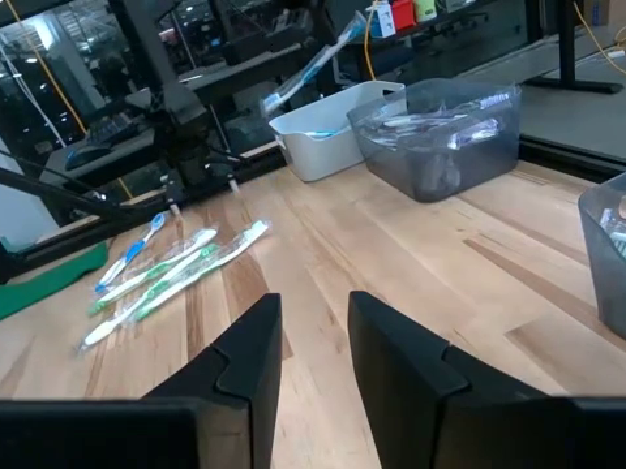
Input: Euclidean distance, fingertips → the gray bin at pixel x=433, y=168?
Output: approx. 38.0 cm
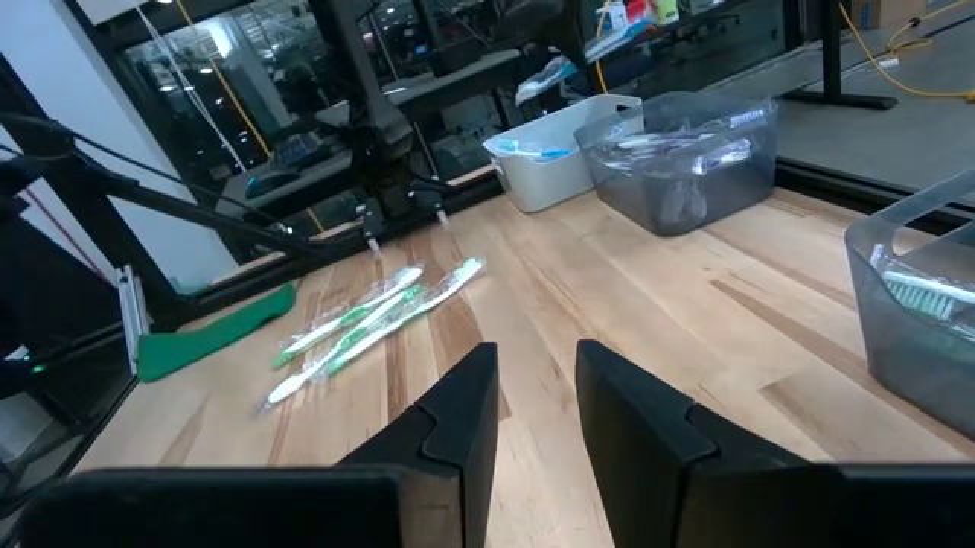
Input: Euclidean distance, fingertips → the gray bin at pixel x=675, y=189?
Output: approx. 37.8 cm
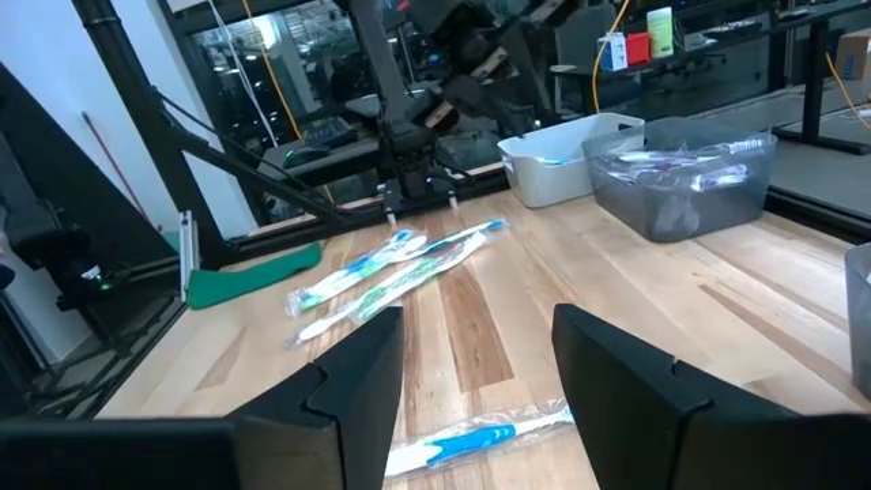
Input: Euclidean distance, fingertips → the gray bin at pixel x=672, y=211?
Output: approx. 41.3 cm
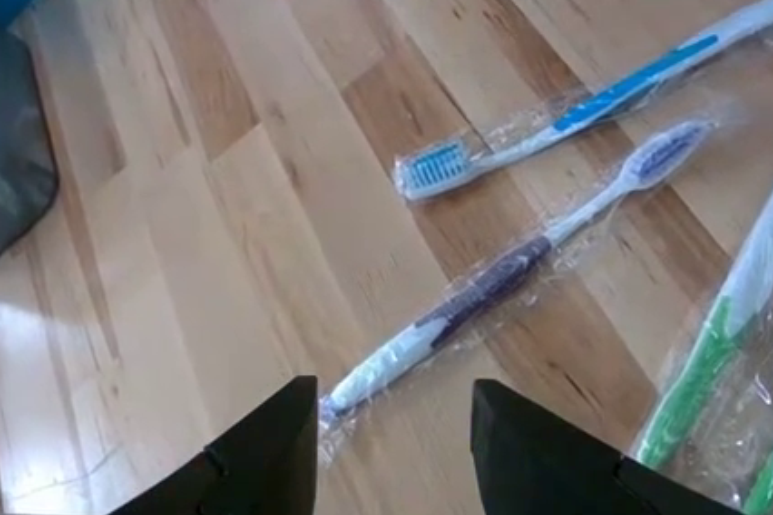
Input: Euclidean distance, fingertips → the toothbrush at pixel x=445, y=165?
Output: approx. 16.0 cm
